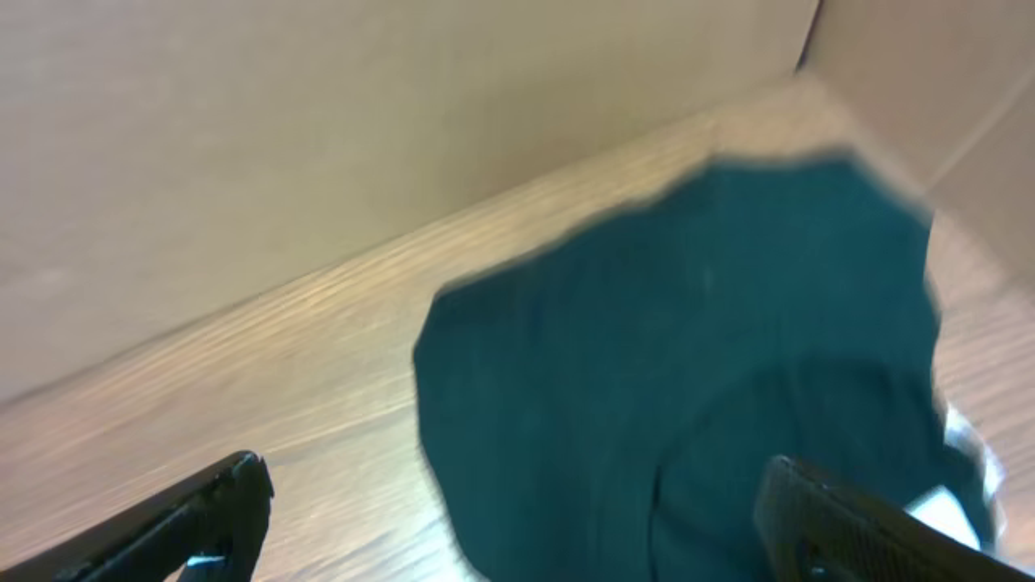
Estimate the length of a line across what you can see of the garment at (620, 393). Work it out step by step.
Real size ≈ 39.2 cm
Opposite edges: (421, 432), (937, 332)
Size in the image = √((937 − 421)² + (432 − 332)²) = 526 px
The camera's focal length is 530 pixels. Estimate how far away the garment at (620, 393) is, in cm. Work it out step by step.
Distance = focal length × real size ÷ size in the image = 530 × 39.2 ÷ 526 = 39.5 cm
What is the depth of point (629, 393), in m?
0.399
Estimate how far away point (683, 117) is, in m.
0.503
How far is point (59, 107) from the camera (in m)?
0.297
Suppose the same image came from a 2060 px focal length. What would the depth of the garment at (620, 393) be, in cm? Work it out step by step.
Distance = focal length × real size ÷ size in the image = 2060 × 39.2 ÷ 526 = 153.5 cm
